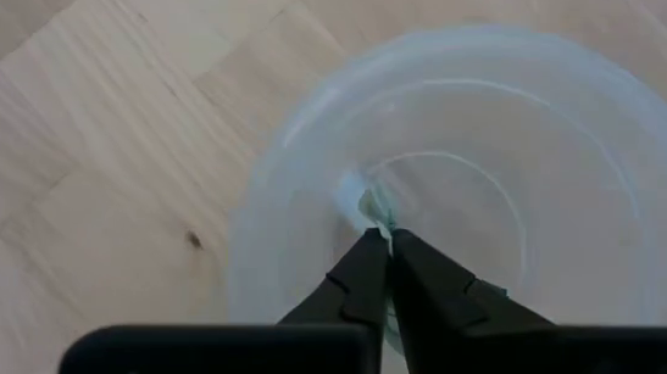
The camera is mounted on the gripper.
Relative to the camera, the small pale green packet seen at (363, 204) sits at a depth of 0.134 metres.
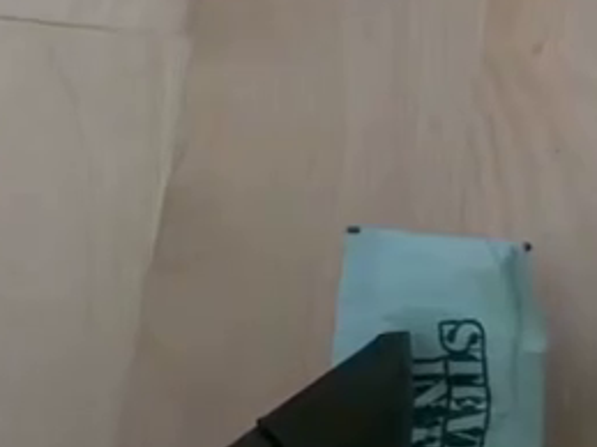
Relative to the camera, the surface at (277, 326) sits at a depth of 0.107 metres.
